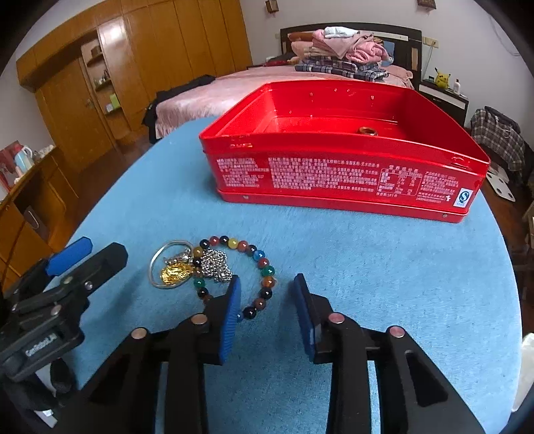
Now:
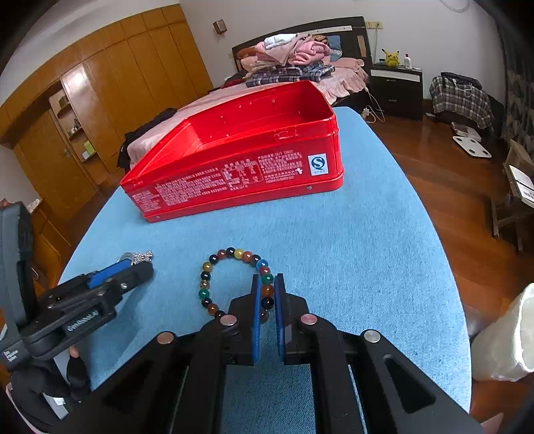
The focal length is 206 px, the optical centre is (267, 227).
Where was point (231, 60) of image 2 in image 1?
[277, 41]
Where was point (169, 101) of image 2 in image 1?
[206, 68]
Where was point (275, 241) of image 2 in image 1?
[424, 269]
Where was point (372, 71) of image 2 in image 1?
[421, 86]
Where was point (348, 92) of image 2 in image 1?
hidden
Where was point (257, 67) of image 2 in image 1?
[311, 53]
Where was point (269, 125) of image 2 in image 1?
[360, 119]
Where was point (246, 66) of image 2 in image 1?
[297, 50]
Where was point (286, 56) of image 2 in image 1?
[345, 50]
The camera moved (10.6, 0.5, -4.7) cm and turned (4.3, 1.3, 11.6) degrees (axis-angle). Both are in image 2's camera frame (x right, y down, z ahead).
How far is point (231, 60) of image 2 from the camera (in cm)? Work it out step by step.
In image 1: (277, 41)
Lens distortion: too large to triangulate
Depth by eye: about 234.6 cm
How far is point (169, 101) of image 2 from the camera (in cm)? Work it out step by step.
In image 1: (206, 68)
Lens distortion: too large to triangulate
Depth by eye: about 256.7 cm
